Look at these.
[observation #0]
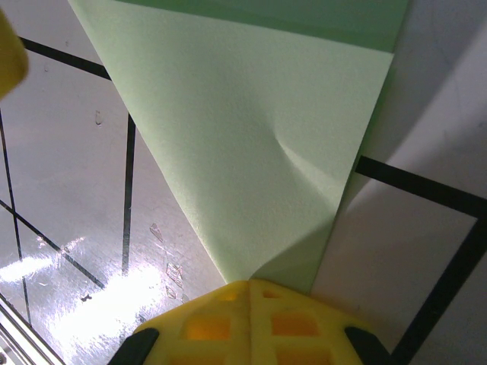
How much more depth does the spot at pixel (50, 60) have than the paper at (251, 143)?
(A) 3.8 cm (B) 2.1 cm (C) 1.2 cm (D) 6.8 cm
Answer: (A)
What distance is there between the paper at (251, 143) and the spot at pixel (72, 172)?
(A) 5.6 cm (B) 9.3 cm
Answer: (B)
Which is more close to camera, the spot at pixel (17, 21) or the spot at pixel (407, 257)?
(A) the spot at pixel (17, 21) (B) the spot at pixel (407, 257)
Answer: (B)
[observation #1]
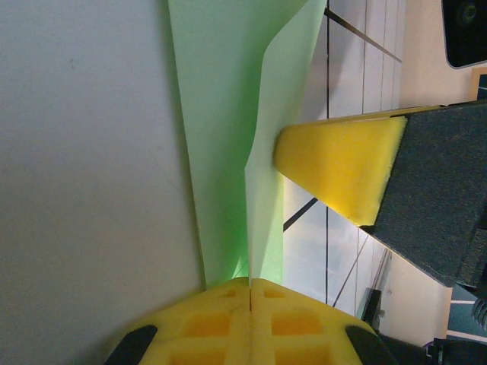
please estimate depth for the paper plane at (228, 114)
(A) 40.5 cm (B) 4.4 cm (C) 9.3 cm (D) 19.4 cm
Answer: (C)
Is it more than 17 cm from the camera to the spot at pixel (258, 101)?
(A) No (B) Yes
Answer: (A)
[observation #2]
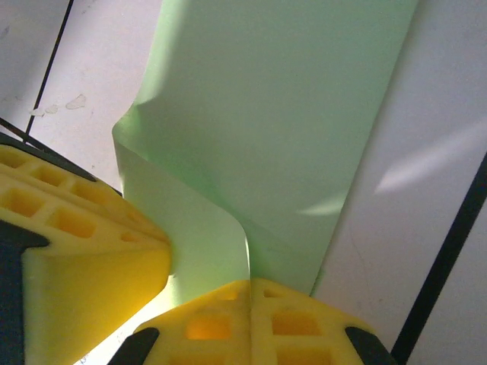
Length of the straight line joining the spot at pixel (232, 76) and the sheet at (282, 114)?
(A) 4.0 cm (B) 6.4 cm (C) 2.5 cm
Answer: (C)
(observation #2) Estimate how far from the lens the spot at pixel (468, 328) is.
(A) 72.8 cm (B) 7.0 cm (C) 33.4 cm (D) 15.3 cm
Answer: (B)
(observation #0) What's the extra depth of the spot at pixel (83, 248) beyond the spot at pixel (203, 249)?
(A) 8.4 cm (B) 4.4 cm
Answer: (B)
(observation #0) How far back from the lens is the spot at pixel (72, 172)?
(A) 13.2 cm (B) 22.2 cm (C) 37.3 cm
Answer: (A)
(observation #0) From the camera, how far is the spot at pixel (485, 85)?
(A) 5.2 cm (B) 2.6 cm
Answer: (A)
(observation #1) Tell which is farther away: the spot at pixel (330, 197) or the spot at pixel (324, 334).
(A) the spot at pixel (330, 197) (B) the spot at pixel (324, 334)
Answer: (A)
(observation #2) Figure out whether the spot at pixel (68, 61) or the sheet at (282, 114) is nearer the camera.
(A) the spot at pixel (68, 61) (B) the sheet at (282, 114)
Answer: (B)
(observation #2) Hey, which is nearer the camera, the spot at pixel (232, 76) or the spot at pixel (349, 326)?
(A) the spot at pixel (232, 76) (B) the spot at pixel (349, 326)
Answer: (B)
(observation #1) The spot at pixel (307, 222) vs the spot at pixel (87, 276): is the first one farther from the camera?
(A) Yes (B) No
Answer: (A)
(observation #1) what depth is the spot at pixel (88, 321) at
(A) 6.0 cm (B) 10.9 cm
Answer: (A)
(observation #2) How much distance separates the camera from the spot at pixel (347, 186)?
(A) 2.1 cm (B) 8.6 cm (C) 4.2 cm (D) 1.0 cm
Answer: (B)
